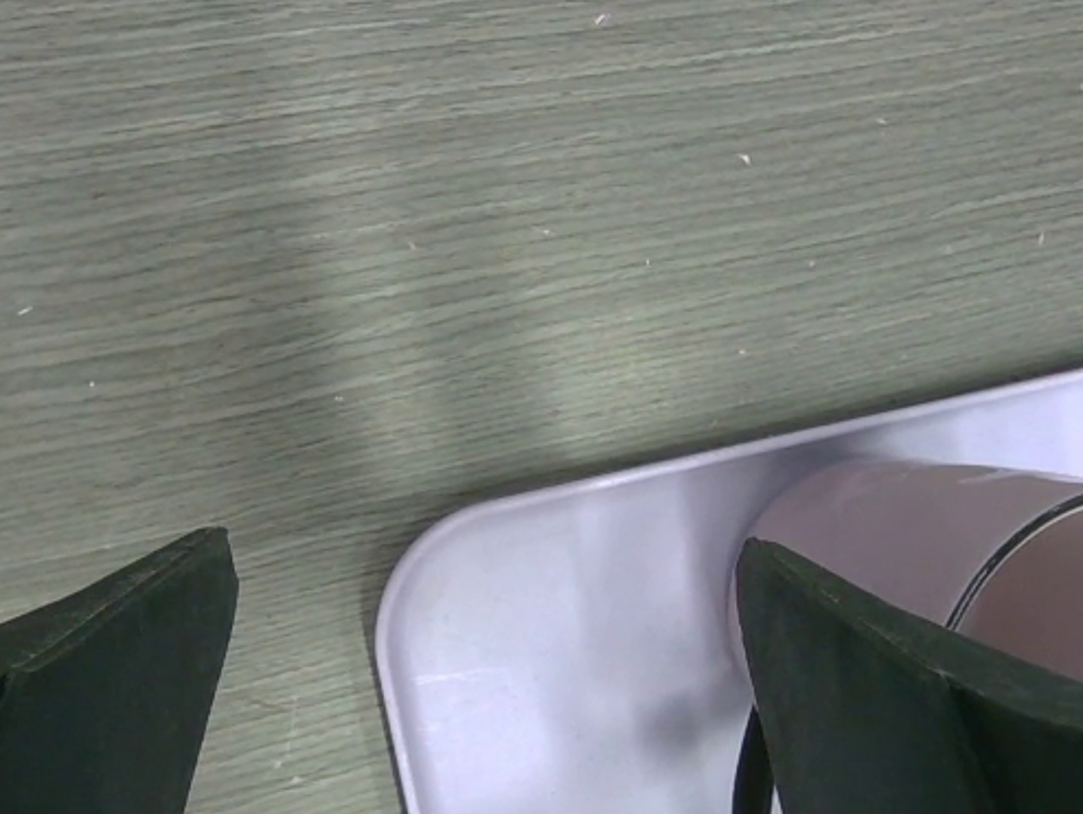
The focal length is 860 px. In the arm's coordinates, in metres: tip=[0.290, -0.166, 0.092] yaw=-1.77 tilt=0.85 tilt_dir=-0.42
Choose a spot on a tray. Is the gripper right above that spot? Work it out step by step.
Tray: at (566, 694)
Going straight down, the gripper lands at: (414, 504)
Offset right in the image ≈ 0.042 m
Offset up in the image ≈ -0.054 m
Image right, in the arm's axes = (cos(yaw), sin(yaw)) = (cos(-1.77), sin(-1.77)) = (-0.198, -0.980)
Image up, in the arm's axes = (-sin(yaw), cos(yaw)) = (0.980, -0.198)
Move = offset right × image right + offset up × image up = 0.042 × (-0.198, -0.980) + (-0.054) × (0.980, -0.198) = (-0.061, -0.030) m
Target = tip + move = (0.290, -0.166) + (-0.061, -0.030) = (0.229, -0.196) m
Length of the move = √((-0.061)² + (-0.030)²) = 0.068 m
Lined up (within 0.02 m)? 0.068 ≥ 0.02, so no
